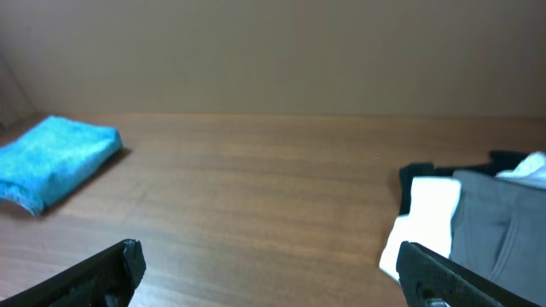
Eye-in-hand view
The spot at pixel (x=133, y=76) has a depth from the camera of 0.723 m.
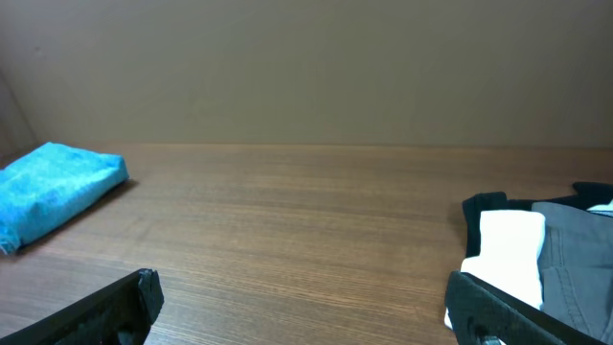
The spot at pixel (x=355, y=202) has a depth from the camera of 0.448 m.
